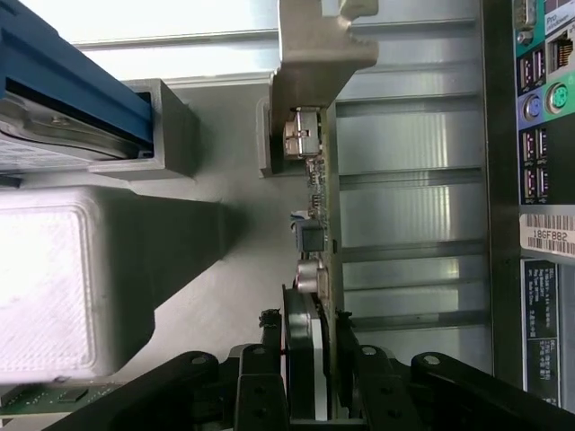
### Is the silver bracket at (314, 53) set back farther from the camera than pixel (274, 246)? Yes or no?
no

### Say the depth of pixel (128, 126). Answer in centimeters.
About 13.0 cm from the camera.

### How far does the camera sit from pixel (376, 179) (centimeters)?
It's 19.5 cm away.

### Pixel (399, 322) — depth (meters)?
The camera is 0.198 m from pixel (399, 322).

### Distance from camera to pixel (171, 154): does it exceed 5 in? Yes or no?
yes

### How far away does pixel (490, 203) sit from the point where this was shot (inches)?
It's 7.0 in away.

